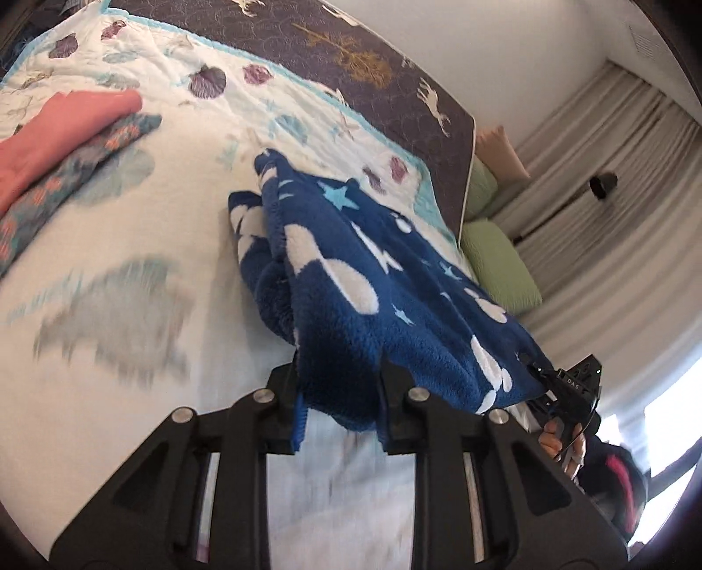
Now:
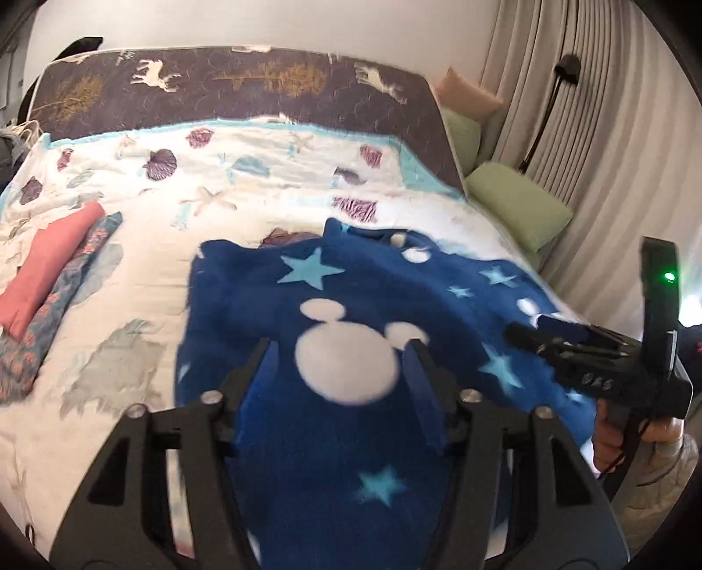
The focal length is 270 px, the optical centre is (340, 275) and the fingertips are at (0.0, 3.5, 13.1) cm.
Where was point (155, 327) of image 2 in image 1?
[183, 275]
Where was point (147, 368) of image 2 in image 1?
[170, 324]
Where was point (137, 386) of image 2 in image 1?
[155, 344]
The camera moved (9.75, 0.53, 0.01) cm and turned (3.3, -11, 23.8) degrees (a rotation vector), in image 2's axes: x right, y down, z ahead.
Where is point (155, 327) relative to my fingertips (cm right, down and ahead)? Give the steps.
Match in image 1: (183, 275)
Lens distortion: too large to triangulate
Depth by eye ≈ 20.4 cm
Right of the camera ≈ -17.0 cm
Down from the camera ≈ 4.8 cm
Offset = (right, down, depth) − fingertips = (-17.0, 4.8, 20.4) − (0.0, 3.5, 13.1) = (-17.0, 1.3, 7.3) cm
Between the fingers? no
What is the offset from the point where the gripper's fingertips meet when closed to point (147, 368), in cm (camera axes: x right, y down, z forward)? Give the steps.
Match in image 1: (170, 324)
Lens distortion: too large to triangulate
Depth by eye ≈ 17.3 cm
Right of the camera ≈ -15.9 cm
Down from the camera ≈ 7.6 cm
Offset = (right, down, depth) − fingertips = (-15.9, 7.6, 17.3) − (0.0, 3.5, 13.1) = (-15.9, 4.1, 4.2) cm
Between the fingers? no
